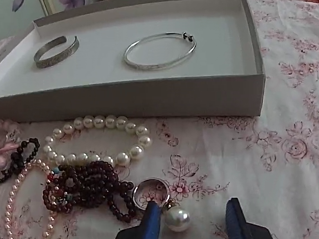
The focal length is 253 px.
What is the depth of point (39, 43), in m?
0.323
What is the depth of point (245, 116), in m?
0.173
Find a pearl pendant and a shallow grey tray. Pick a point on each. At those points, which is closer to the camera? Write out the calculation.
Pearl pendant: at (178, 218), depth ≈ 12.2 cm
Shallow grey tray: at (112, 101), depth ≈ 16.9 cm
Depths: 12.2 < 16.9
Answer: pearl pendant
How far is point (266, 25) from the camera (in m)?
0.269
